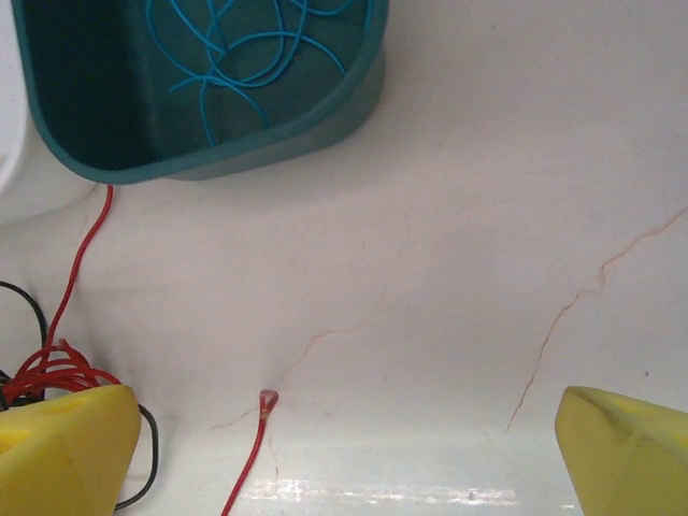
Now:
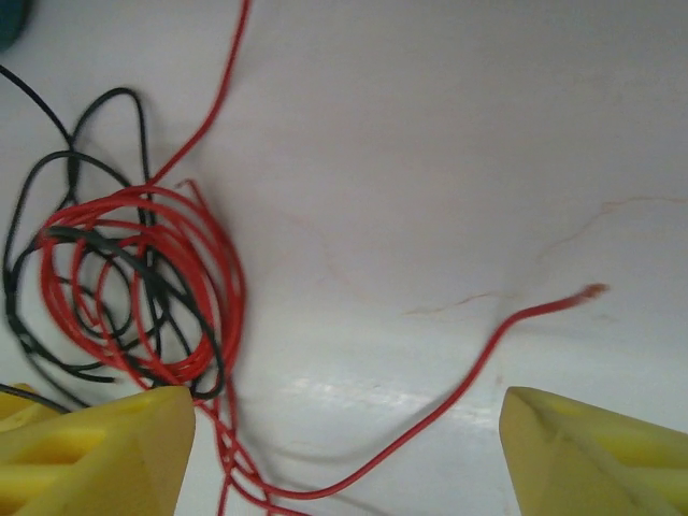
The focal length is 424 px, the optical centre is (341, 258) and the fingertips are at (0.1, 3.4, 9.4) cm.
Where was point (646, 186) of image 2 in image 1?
[331, 324]
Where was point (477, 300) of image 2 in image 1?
[251, 413]
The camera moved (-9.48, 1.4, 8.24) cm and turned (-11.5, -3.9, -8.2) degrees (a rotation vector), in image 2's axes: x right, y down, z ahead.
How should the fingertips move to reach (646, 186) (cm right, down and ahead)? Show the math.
Same point in image 1: (331, 324)
Lens distortion: small
Corrected for the turn = (331, 324) rotated by (11.5, 3.9, 8.2) degrees = (357, 239)
Parallax in x = 357 − 646 = -289 px
Pixels from centre = 357 − 341 = 16 px
Depth = (focal length × move right − pixels from centre × move ahead) / parallax = (424 × (-9.48) − 16 × 8.24) / (-289) = (-4019.52 − 131.84) / (-289) = -4151.36 / (-289) = 14.4 cm
Right of the camera ≈ 10.5 cm
Down from the camera ≈ -2.5 cm
Offset = (right, down, depth) − fingertips = (10.5, -2.5, 14.4) − (0.1, 3.4, 9.4) = (10.4, -5.9, 5.0) cm
If I closed now, would that point be between the fingertips? no
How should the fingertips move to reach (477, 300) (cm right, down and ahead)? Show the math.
Same point in image 1: (251, 413)
Lens distortion: small
Corrected for the turn = (251, 413) rotated by (11.5, 3.9, 8.2) degrees = (270, 310)
Parallax in x = 270 − 477 = -207 px
Pixels from centre = 270 − 341 = -71 px
Depth = (focal length × move right − pixels from centre × move ahead) / parallax = (424 × (-9.48) − (-71) × 8.24) / (-207) = (-4019.52 − (-585.04)) / (-207) = -3434.48 / (-207) = 16.6 cm
Right of the camera = (x − centre x) × depth / focal length = (477 − 341) × 16.6 / 424 = 5.3 cm
Down from the camera = (y − centre y) × depth / focal length = (300 − 258) × 16.6 / 424 = 1.6 cm
Offset = (right, down, depth) − fingertips = (5.3, 1.6, 16.6) − (0.1, 3.4, 9.4) = (5.2, -1.8, 7.2) cm
If I closed now, would that point be between the fingertips? no
